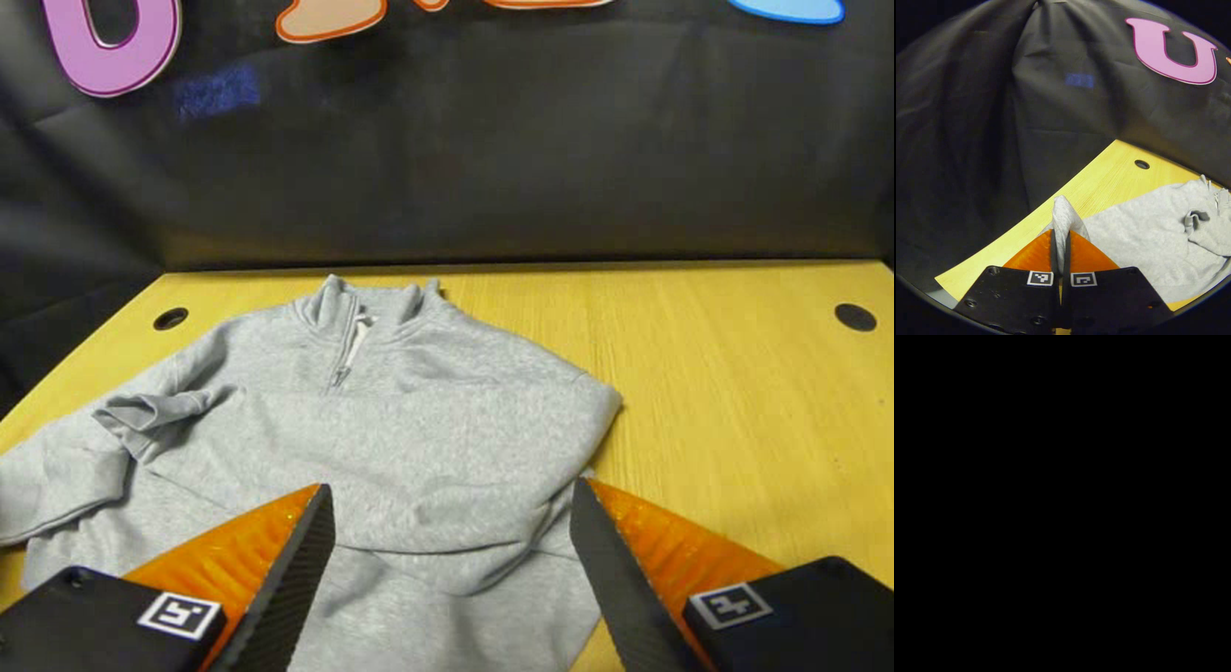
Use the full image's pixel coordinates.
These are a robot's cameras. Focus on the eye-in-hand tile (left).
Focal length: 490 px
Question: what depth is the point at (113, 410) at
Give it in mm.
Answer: roughly 353 mm

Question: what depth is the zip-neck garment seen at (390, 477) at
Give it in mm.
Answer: roughly 319 mm

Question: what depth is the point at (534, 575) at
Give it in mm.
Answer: roughly 259 mm

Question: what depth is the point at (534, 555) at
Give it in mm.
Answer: roughly 270 mm

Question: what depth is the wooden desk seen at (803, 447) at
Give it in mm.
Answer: roughly 299 mm

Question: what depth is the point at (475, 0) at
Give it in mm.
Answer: roughly 383 mm

